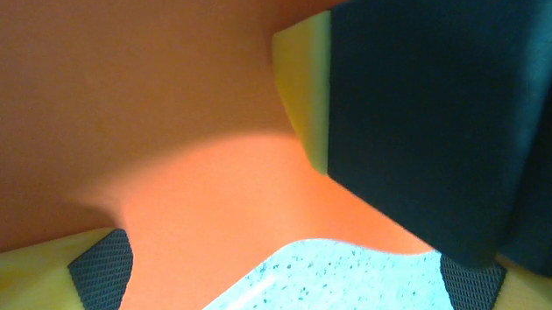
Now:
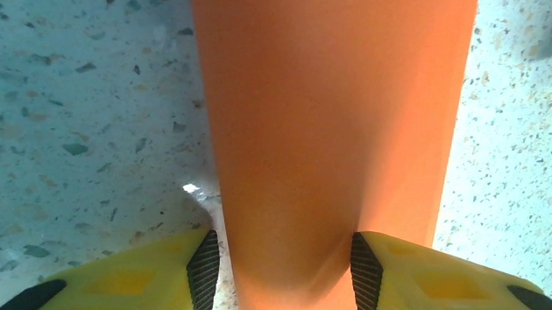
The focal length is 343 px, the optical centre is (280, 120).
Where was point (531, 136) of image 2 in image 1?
[255, 306]
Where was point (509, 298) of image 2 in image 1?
on the gripper
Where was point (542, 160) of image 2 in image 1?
out of view
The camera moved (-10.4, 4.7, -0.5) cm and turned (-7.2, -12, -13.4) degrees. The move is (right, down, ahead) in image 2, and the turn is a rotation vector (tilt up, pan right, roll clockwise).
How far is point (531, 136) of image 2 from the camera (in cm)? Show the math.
In image 1: (255, 306)
Lens distortion: small
With the camera's turn undone = (255, 306) rotated by (7.2, 12, 13.4) degrees = (291, 251)
Disparity in x = 291 - 531 = -240 px
Pixels from centre = 291 - 280 = 11 px
Depth = (focal length * move right - pixels from centre * move ahead) / disparity = (343 * (-10.4) - 11 * (-0.5)) / (-240) = (-3567.2 - (-5.5)) / (-240) = -3561.7 / (-240) = 14.8 cm
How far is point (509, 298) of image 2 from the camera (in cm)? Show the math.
In image 1: it moves with the camera, so can't triangulate
Estimated depth ~ 5.8 cm
